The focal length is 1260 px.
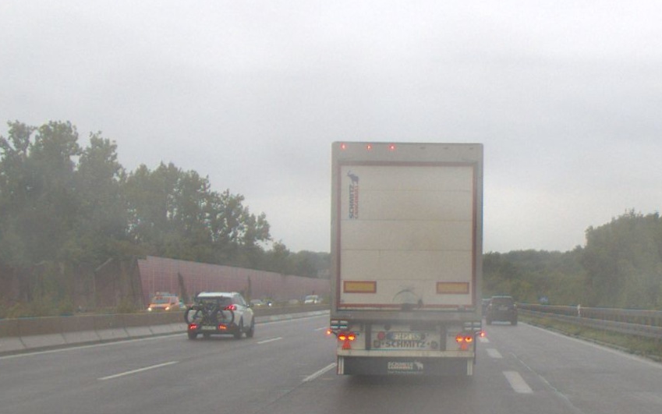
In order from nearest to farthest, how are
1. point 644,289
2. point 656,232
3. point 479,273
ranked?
point 479,273, point 644,289, point 656,232

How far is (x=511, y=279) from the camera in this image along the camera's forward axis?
66.7 ft

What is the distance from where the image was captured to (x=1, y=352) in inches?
1215

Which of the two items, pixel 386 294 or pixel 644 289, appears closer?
pixel 386 294

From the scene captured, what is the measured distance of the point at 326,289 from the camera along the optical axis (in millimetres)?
20510

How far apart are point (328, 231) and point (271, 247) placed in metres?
0.95

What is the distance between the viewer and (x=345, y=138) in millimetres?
20605

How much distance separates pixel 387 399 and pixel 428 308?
2.50 meters

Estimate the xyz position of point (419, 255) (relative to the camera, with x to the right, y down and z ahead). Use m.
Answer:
(1.45, 0.75, 20.47)

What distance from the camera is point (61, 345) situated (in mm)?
35982

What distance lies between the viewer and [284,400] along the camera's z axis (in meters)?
18.1

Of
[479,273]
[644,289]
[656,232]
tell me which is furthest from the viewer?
[656,232]

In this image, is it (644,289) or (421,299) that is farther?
(644,289)

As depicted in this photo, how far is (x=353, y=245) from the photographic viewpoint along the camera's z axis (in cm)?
2056

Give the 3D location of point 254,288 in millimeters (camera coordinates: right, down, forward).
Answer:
(-1225, 1250, 20431)

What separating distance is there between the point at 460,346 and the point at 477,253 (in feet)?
4.82

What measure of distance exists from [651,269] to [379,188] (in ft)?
173

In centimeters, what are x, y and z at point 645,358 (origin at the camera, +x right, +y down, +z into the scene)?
(785, 360, 3083)

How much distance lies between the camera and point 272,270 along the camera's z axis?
20.5m

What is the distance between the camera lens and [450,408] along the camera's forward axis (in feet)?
55.5

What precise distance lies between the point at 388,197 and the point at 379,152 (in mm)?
707

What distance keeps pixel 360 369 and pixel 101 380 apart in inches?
189
